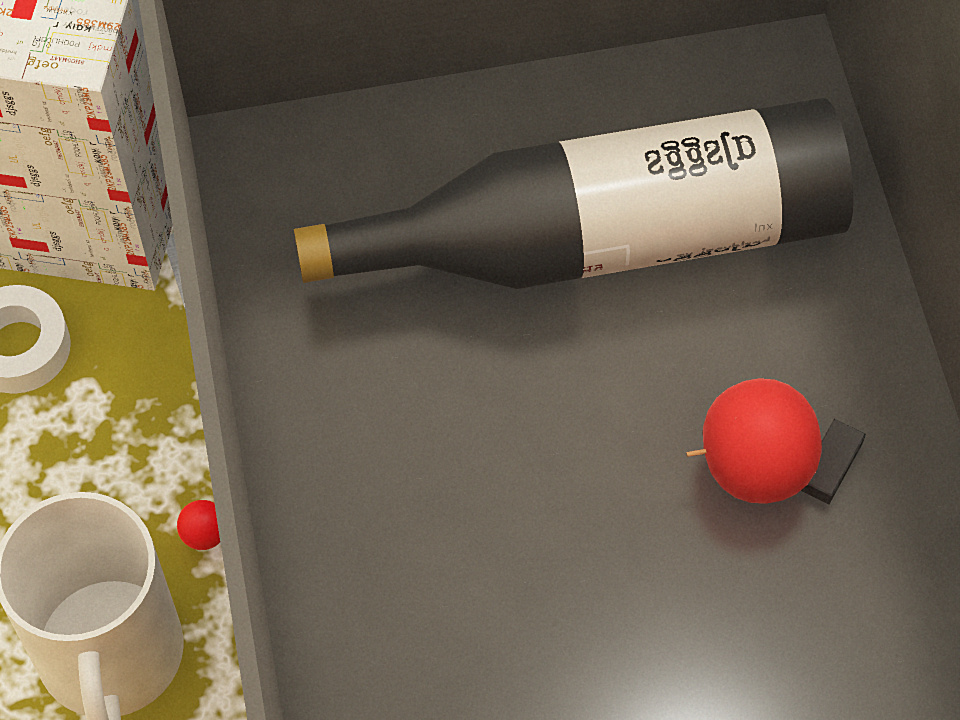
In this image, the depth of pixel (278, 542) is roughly 1177 mm.
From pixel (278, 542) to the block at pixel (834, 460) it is 298 mm.
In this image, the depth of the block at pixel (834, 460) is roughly 1184 mm.
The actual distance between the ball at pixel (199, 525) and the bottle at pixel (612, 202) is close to 278 mm.
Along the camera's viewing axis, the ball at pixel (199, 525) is 1158 mm out.
